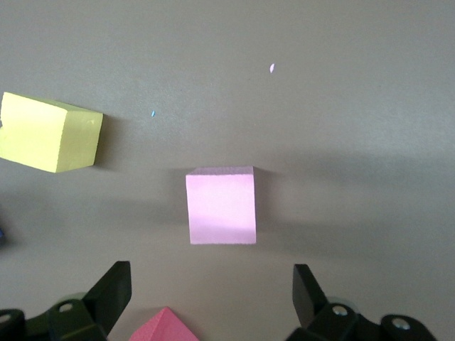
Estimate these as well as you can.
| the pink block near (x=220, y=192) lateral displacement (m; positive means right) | 0.002 |
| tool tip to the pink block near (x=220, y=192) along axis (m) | 0.082 |
